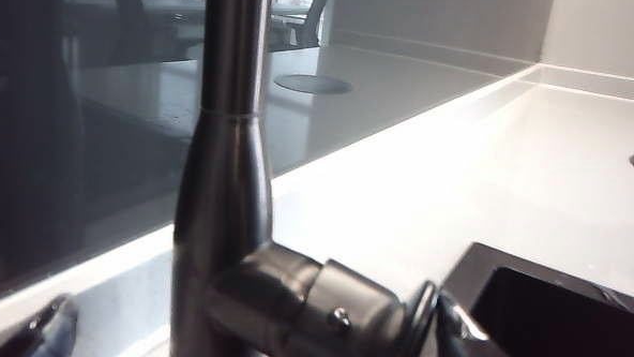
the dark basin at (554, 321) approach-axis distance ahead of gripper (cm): 17.4
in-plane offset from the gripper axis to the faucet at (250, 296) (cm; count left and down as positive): 1.0, 6.7
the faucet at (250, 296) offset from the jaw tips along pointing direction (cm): 6.2
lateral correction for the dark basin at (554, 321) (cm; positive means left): -19.0
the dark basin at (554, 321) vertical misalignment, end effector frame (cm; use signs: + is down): 21.8
